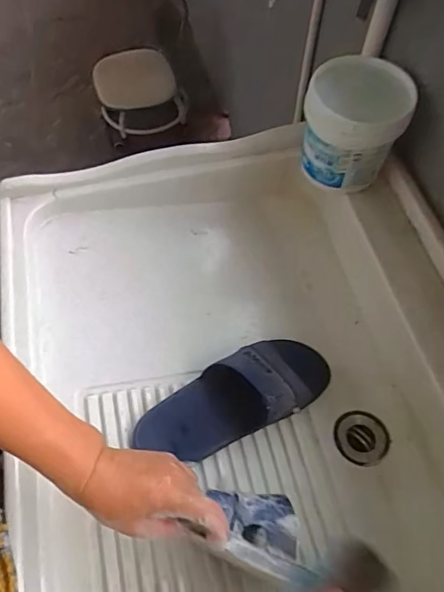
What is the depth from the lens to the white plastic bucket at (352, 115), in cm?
60.0
